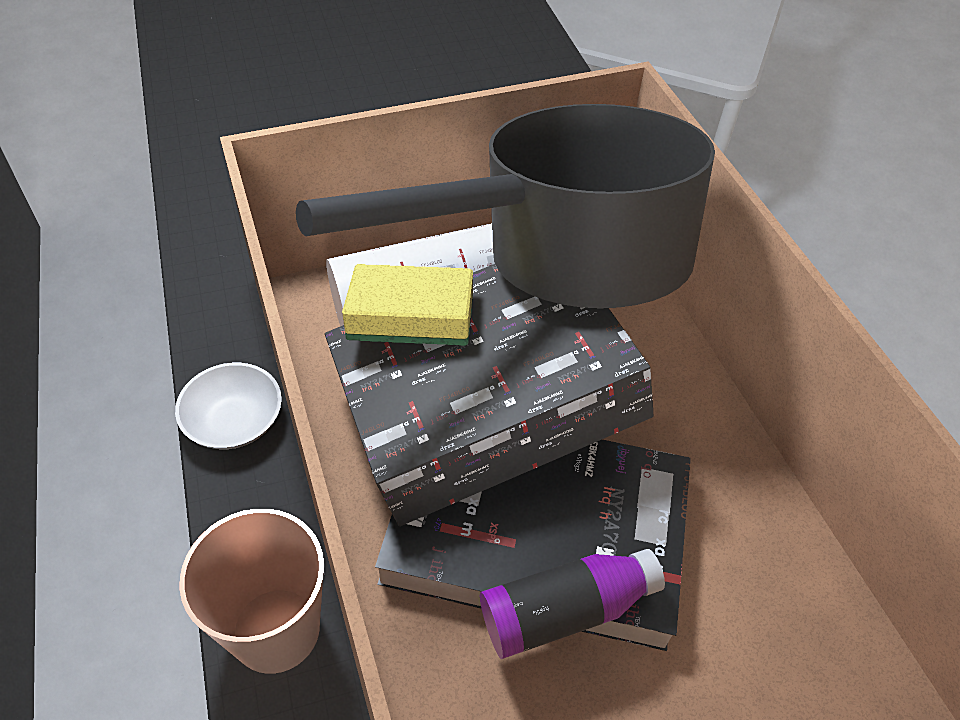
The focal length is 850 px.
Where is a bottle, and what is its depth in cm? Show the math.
Pixel: (567, 599)
Edges: (487, 626), (661, 568)
Span in the image = sqrt((661 - 487)**2 + (626 - 568)**2) = 183 px
Real span ~ 12.7 cm
Depth = focal length * real span / span in the image = 850 * 12.7 / 183 = 59.0 cm
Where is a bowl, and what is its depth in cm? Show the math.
Pixel: (228, 405)
Edges: (228, 363), (228, 448)
Span in the image = 448 - 363 = 85 px
Real span ~ 7.7 cm
Depth = focal length * real span / span in the image = 850 * 7.7 / 85 = 77.0 cm
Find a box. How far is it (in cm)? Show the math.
Pixel: (489, 396)
Edges: (358, 431), (617, 320)
Span in the image = sqrt((617 - 358)**2 + (431 - 320)**2) = 282 px
Real span ~ 21.4 cm
Depth = focal length * real span / span in the image = 850 * 21.4 / 282 = 64.5 cm
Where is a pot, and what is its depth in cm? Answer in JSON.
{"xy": [564, 223], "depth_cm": 60.3}
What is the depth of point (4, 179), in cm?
165.0
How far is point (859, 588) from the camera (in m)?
0.666
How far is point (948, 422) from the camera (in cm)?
161.4
